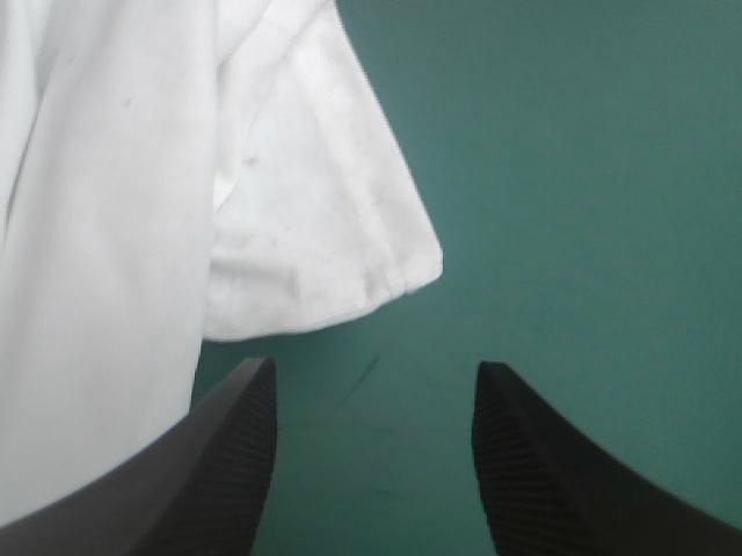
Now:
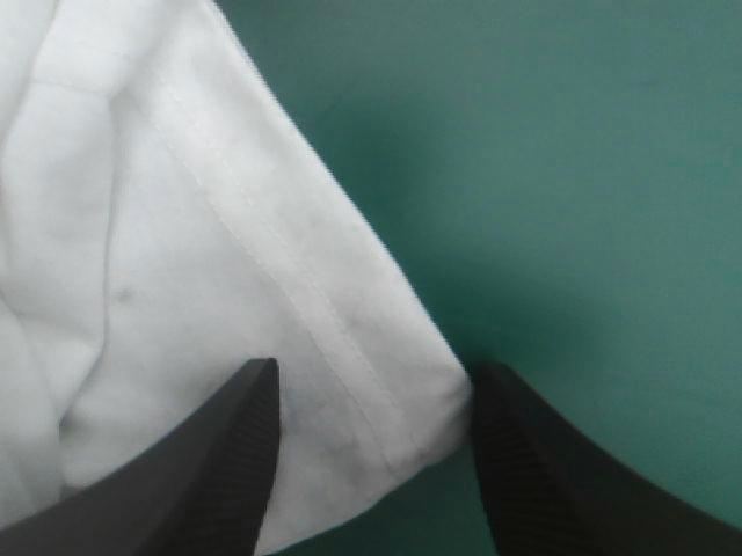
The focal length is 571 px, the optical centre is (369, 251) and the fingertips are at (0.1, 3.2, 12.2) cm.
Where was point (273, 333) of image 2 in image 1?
[332, 200]
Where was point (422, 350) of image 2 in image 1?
[415, 223]
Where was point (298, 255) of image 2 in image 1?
[356, 154]
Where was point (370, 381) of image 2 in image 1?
[382, 237]
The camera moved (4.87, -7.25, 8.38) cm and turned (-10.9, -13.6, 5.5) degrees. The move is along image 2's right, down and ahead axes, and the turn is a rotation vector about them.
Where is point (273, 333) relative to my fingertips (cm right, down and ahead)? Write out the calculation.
Match in image 1: (332, 200)
Lens distortion: small
Corrected for the turn = (332, 200) rotated by (10.9, 13.6, -5.5) degrees = (459, 83)
Shift in y = 83 - 333 = -250 px
Pixels from centre = 83 - 251 = -168 px
Depth = (focal length * move down - pixels from centre * move ahead) / shift = (571 * (-7.25) - (-168) * 8.38) / (-250) = (-4139.75 - (-1407.84)) / (-250) = -2731.91 / (-250) = 10.9 cm
Right of the camera = (x - centre x) * depth / focal length = (273 - 369) * 10.9 / 571 = -1.8 cm
Down from the camera = (y - centre y) * depth / focal length = (333 - 251) * 10.9 / 571 = 1.6 cm
From the fingertips = (right, down, depth) - fingertips = (-1.8, 1.6, 10.9) - (0.1, 3.2, 12.2) = (-1.9, -1.6, -1.3) cm
Would closing now pinch that exact spot? no
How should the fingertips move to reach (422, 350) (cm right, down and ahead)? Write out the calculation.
Match in image 1: (415, 223)
Lens distortion: small
Corrected for the turn = (415, 223) rotated by (10.9, 13.6, -5.5) degrees = (552, 96)
Shift in y = 96 - 350 = -254 px
Pixels from centre = 96 - 251 = -155 px
Depth = (focal length * move down - pixels from centre * move ahead) / shift = (571 * (-7.25) - (-155) * 8.38) / (-254) = (-4139.75 - (-1298.9)) / (-254) = -2840.85 / (-254) = 11.2 cm
Right of the camera = (x - centre x) * depth / focal length = (422 - 369) * 11.2 / 571 = 1.0 cm
Down from the camera = (y - centre y) * depth / focal length = (350 - 251) * 11.2 / 571 = 1.9 cm
From the fingertips = (right, down, depth) - fingertips = (1.0, 1.9, 11.2) - (0.1, 3.2, 12.2) = (0.9, -1.3, -1.0) cm
Would closing now pinch that exact spot? maybe
